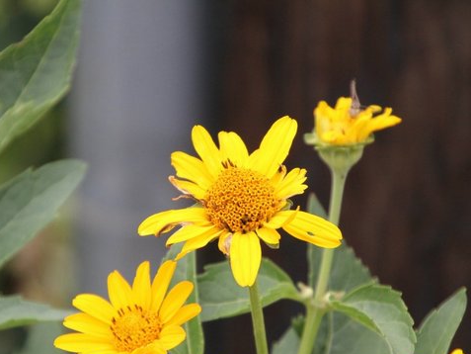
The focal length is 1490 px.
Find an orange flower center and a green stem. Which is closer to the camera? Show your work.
Orange flower center: at (241, 200), depth ≈ 44.1 cm
Green stem: at (314, 309), depth ≈ 48.6 cm
Comparison: 44.1 < 48.6
Closer: orange flower center
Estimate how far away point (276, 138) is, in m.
0.455
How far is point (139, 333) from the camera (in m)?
0.441
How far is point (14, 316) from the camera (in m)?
0.476
